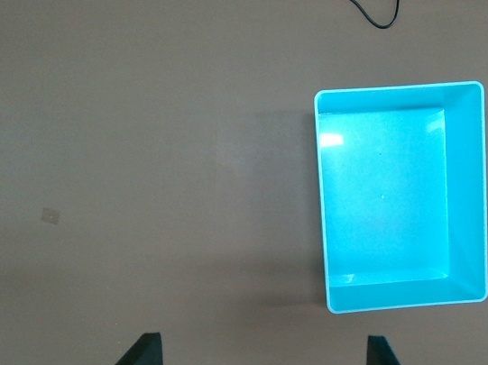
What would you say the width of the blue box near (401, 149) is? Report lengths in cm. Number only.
25.0
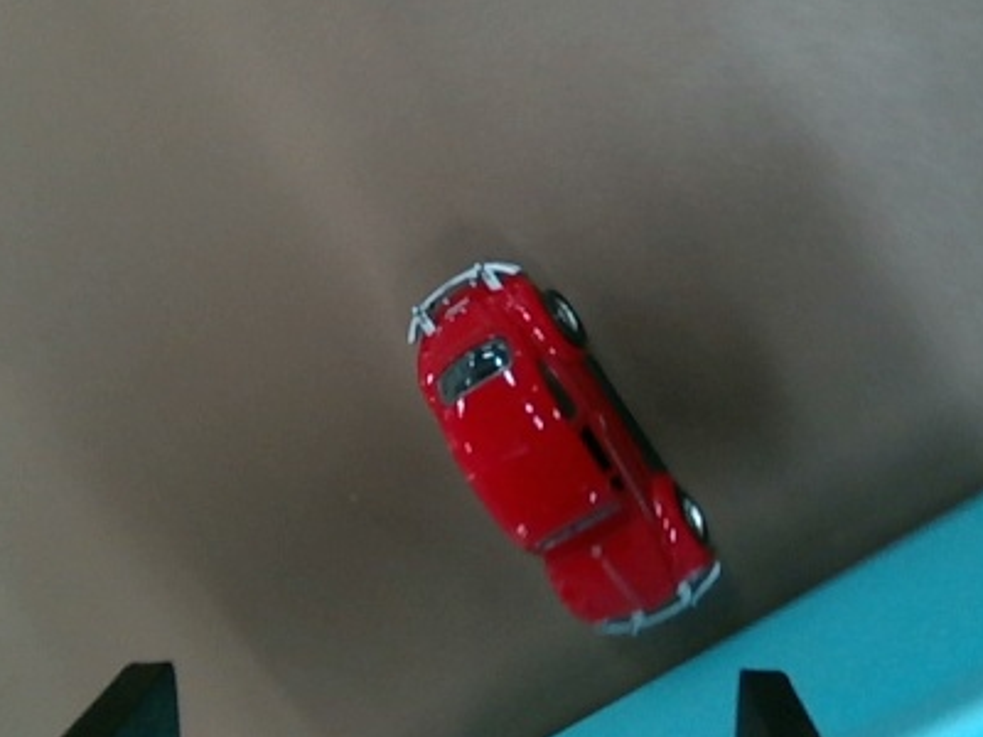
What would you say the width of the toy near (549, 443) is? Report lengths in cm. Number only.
4.9
